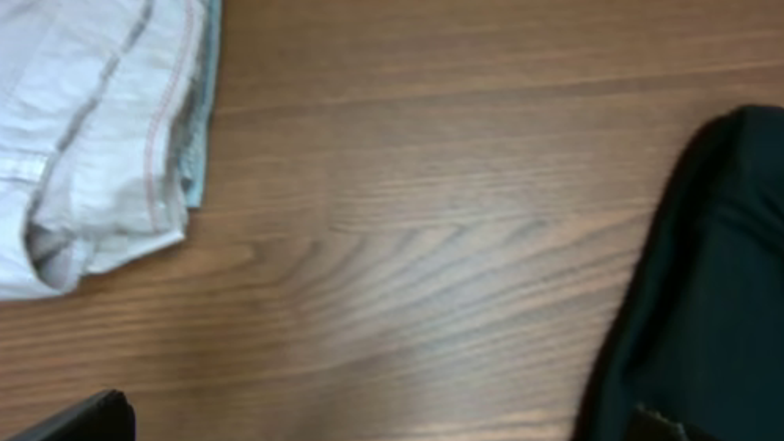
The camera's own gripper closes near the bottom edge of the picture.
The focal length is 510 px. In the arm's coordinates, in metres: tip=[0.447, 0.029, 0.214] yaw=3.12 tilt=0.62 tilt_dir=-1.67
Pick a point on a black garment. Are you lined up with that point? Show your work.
Black garment: pixel (743, 349)
Spot straight below the gripper: (357, 353)
Error right in the image: about 0.242 m
Error up in the image: about 0.005 m
Image right, in the arm's axes = (cos(yaw), sin(yaw)) = (cos(3.12), sin(3.12)) = (-1.000, 0.022)
Image up, in the arm's axes = (-sin(yaw), cos(yaw)) = (-0.022, -1.000)
Move = error right * image right + error up * image up = 0.242 * (-1.000, 0.022) + 0.005 * (-0.022, -1.000) = (-0.242, 0.000) m
Goal = tip + move = (0.447, 0.029) + (-0.242, 0.000) = (0.205, 0.029) m
Distance to move = sqrt((-0.242)^2 + 0.000^2) = 0.242 m
Lined up (within 0.02 m)? 0.242 >= 0.02, so no
